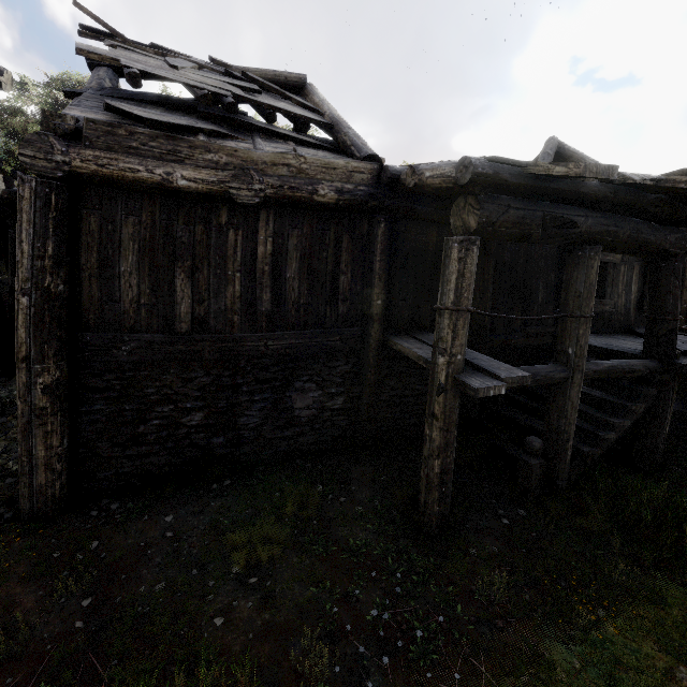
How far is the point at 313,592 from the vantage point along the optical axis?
3980 mm

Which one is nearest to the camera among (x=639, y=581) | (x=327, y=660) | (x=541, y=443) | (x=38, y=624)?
(x=327, y=660)

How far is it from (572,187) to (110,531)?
7.71m

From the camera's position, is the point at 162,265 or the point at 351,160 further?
the point at 351,160

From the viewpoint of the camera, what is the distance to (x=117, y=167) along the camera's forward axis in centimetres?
464

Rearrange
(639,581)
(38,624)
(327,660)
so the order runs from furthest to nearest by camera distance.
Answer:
(639,581), (38,624), (327,660)

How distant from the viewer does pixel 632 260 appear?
348 inches

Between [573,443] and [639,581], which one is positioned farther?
[573,443]

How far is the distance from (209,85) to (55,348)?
5.14 meters

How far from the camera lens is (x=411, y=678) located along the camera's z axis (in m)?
3.18

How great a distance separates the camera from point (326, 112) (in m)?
7.62

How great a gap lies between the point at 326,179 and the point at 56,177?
3718 millimetres

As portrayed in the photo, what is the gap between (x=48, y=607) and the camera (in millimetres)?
3766

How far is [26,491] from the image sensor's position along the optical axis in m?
4.70

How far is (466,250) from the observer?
169 inches

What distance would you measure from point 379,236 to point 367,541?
4.84 m

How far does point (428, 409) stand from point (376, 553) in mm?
2021

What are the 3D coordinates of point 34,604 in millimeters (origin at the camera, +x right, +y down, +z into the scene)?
(-3388, 2870, 3771)

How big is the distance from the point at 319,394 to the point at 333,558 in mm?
2633

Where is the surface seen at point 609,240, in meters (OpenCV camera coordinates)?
(3.95, -1.52, 5.11)

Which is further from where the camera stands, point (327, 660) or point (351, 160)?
point (351, 160)

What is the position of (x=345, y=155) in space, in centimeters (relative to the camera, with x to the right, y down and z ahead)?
(3, -367, 668)

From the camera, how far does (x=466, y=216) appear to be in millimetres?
4391
